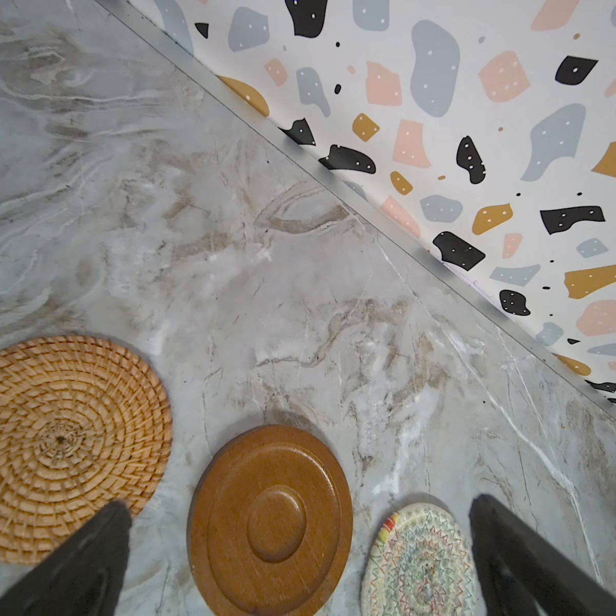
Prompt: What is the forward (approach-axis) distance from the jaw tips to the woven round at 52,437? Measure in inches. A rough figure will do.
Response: Approx. 3 inches.

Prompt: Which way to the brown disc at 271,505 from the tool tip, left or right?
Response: That's left.

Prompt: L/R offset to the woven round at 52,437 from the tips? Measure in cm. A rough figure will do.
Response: Roughly 13 centimeters to the left for the woven round at 52,437.

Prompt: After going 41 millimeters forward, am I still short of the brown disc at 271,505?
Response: Yep

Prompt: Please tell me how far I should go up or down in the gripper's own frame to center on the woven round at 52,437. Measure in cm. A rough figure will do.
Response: For the arm to point straight at the woven round at 52,437, its up/down shift in the gripper's frame is 4 centimeters down.

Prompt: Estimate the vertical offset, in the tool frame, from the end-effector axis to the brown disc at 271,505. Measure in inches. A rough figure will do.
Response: The up/down offset of the brown disc at 271,505 from the tool axis, in gripper coordinates, is 4 inches down.

